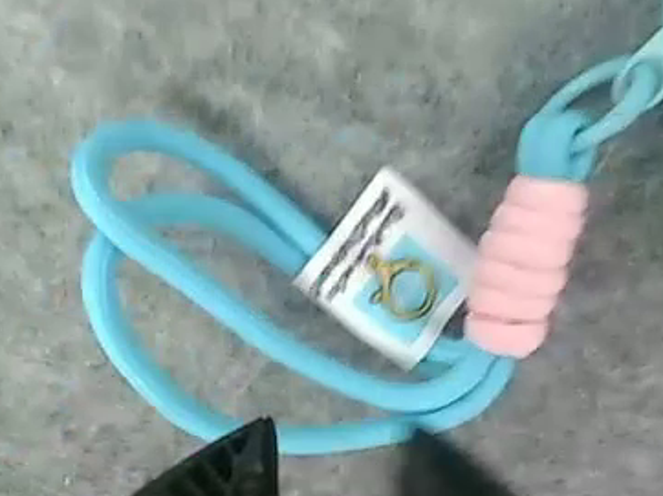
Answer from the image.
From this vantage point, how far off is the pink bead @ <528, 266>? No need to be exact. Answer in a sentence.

From where the picture was taken, the pink bead @ <528, 266> is about 14 centimeters away.

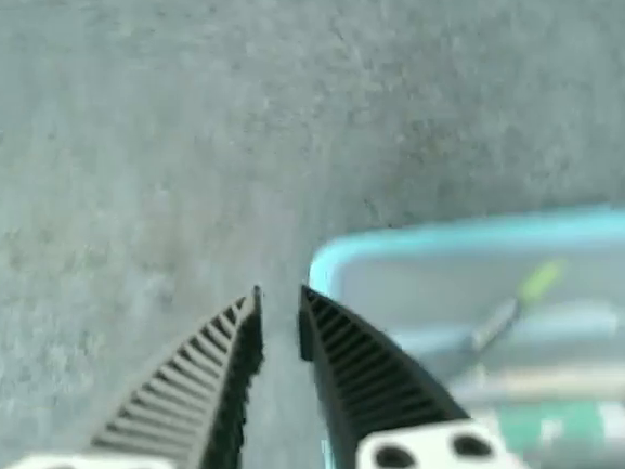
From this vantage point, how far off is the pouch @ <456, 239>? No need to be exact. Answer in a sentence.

From where the picture was taken, the pouch @ <456, 239> is about 25 centimeters away.

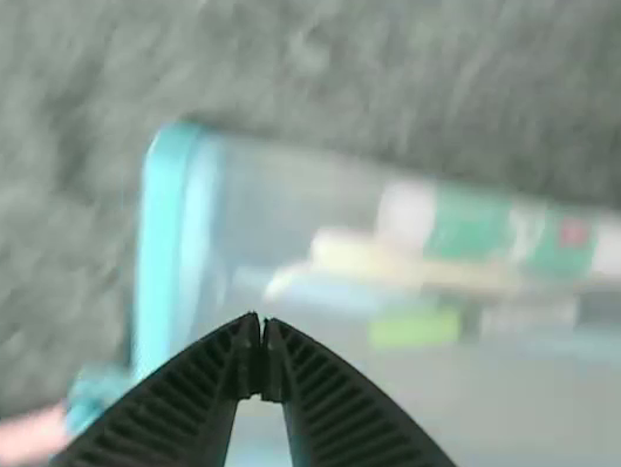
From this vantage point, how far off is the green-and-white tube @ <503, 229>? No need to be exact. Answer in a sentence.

From where the picture was taken, the green-and-white tube @ <503, 229> is about 17 centimeters away.

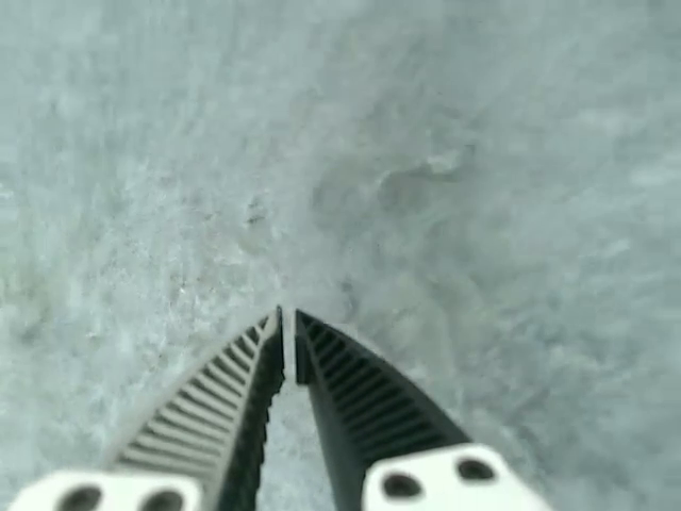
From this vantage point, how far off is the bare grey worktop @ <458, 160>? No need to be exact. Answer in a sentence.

From where the picture was taken, the bare grey worktop @ <458, 160> is about 18 centimeters away.

